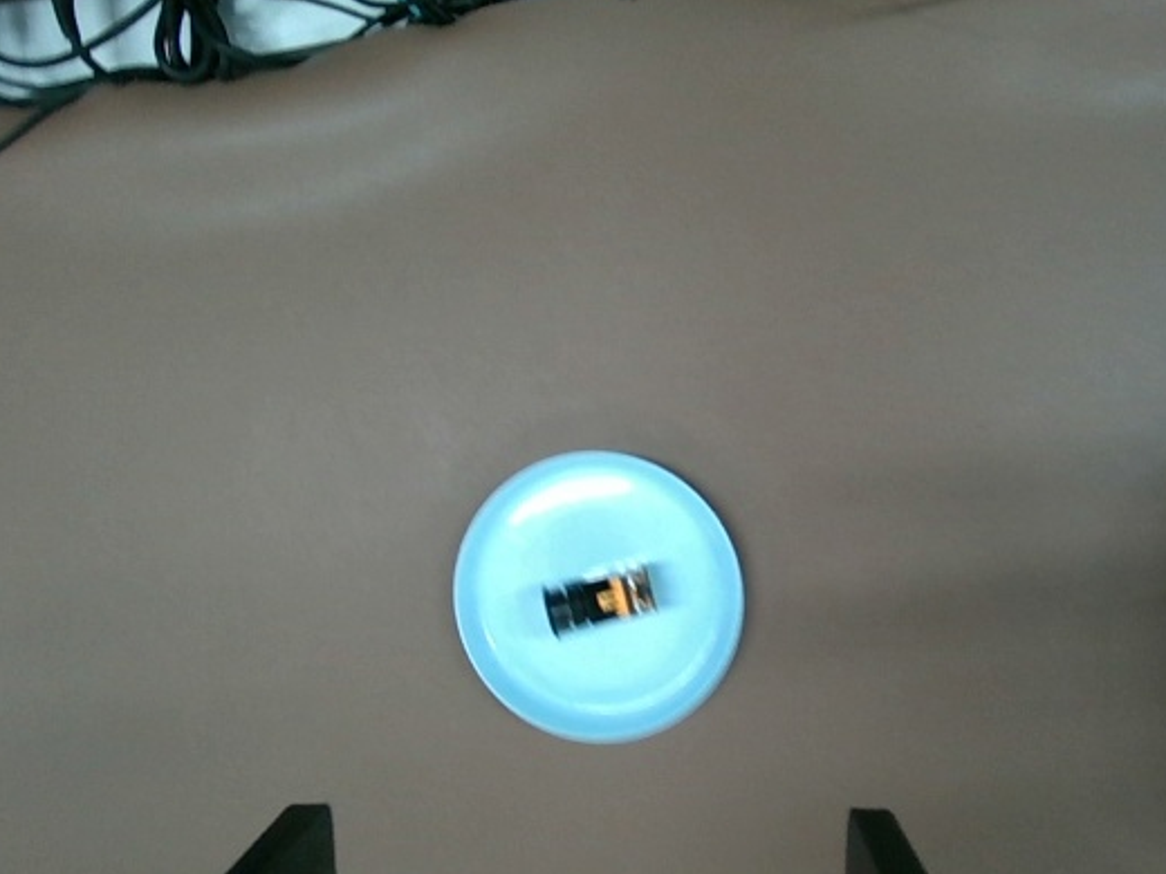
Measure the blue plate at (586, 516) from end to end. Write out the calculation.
True size ≈ 18.6 cm
Endpoints: (454, 597), (743, 597)
Size in the image = 743 − 454 = 289 px
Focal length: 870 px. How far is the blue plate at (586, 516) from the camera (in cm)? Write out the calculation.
Depth = focal length × true size / size in the image = 870 × 18.6 / 289 = 56.0 cm
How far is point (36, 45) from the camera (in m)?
0.582
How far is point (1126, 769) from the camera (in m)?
0.549
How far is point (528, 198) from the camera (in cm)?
55.9
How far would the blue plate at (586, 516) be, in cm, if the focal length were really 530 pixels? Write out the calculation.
Depth = focal length × true size / size in the image = 530 × 18.6 / 289 = 34.1 cm
